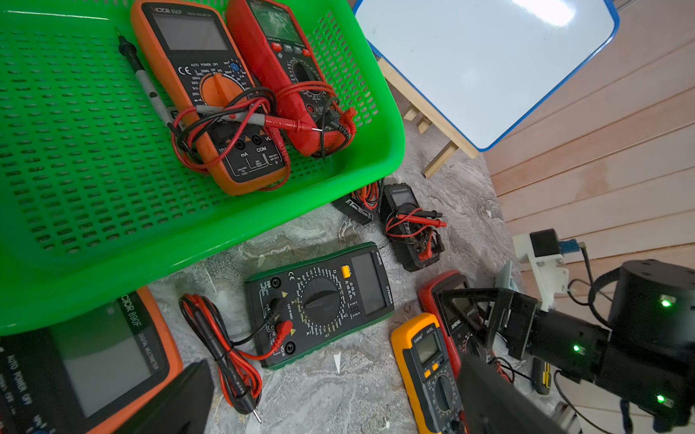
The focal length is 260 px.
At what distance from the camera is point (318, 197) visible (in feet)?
0.659

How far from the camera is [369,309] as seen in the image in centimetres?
29.3

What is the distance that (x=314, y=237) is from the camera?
0.998 ft

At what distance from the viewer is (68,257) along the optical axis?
6.89 inches

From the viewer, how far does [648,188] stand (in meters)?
0.502

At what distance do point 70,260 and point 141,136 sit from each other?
0.354ft

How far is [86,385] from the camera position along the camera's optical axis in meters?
0.136

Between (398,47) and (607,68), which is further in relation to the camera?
(607,68)

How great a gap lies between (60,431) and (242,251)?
15.1 centimetres

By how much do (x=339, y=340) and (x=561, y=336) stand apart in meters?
0.237

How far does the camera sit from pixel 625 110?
0.519 meters

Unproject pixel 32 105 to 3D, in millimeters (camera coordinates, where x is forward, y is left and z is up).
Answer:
(185, 234, 78)

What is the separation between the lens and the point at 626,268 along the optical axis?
0.260m

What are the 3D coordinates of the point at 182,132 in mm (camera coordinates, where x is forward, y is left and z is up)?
(203, 131, 62)

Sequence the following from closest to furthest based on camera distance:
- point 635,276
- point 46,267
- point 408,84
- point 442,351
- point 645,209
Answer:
1. point 46,267
2. point 635,276
3. point 442,351
4. point 408,84
5. point 645,209

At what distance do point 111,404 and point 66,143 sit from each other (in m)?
0.179

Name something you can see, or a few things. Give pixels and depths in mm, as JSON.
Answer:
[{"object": "orange multimeter", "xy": [79, 366], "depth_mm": 137}, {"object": "green basket", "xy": [87, 162], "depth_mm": 195}]

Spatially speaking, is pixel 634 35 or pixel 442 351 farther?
pixel 634 35
